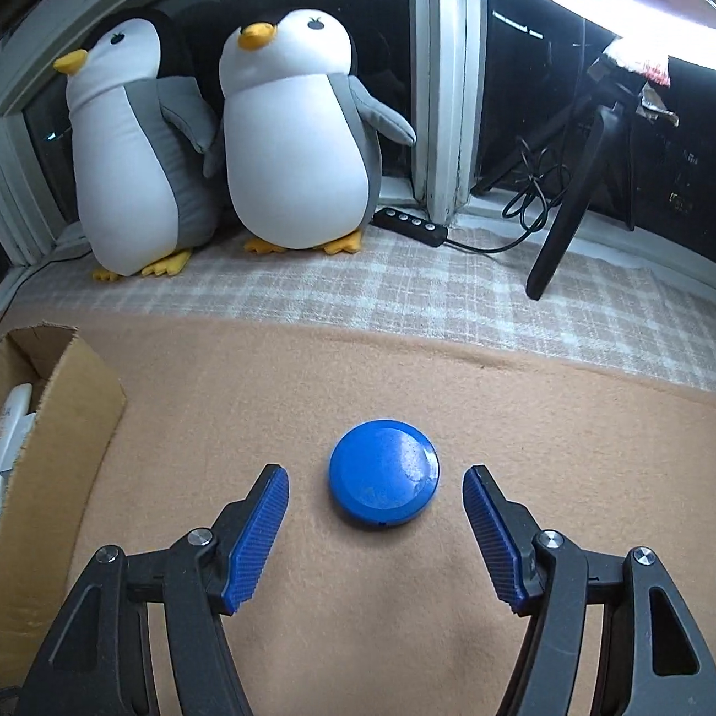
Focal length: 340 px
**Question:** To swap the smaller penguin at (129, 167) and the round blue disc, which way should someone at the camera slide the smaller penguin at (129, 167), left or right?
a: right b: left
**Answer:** a

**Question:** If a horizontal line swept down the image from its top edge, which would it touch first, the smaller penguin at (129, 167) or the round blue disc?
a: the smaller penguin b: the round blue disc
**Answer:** a

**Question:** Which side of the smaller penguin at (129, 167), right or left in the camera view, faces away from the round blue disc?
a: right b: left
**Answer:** b

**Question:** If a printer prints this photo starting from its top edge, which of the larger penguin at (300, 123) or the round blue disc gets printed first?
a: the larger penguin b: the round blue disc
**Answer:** a

